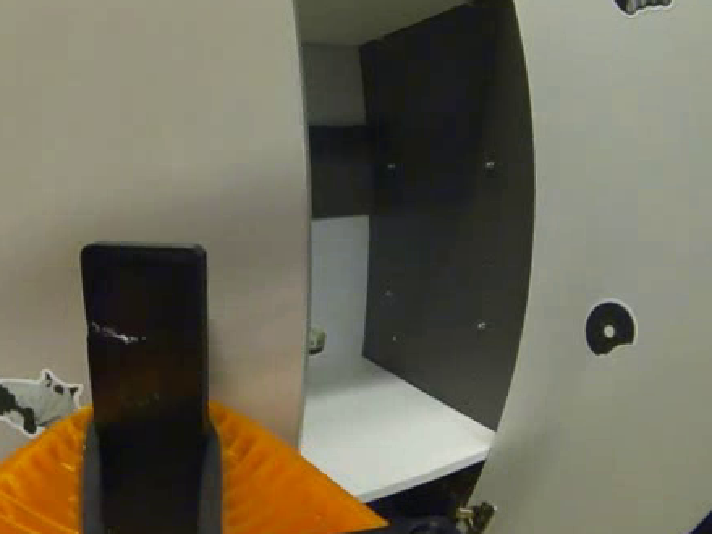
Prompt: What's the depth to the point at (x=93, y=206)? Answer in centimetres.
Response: Approximately 12.9 cm.

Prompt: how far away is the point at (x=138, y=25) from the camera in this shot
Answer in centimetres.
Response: It's roughly 12.0 cm from the lens.

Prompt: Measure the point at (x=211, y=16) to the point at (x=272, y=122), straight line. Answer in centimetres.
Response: I get 4.0 cm.

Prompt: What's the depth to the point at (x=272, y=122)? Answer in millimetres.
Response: I'd estimate 141 mm.

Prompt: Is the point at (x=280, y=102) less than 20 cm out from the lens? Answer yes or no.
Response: Yes.

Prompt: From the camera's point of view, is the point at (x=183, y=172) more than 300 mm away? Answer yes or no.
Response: No.

